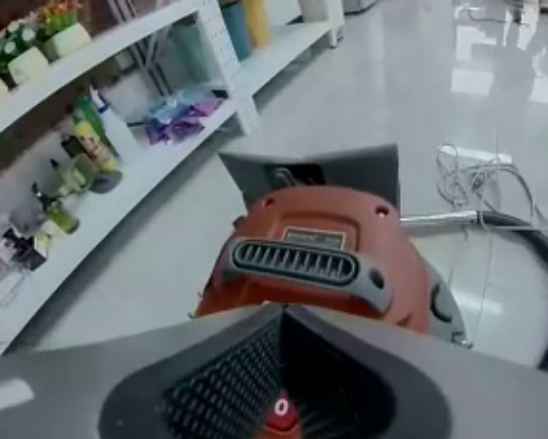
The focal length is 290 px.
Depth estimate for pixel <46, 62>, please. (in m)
Maybe 0.70m.

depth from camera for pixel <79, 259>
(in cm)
79cm.

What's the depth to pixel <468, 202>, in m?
0.69m.

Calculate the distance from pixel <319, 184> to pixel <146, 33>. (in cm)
I get 74cm.

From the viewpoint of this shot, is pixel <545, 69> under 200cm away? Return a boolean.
true

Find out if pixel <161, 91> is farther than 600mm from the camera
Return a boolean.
true

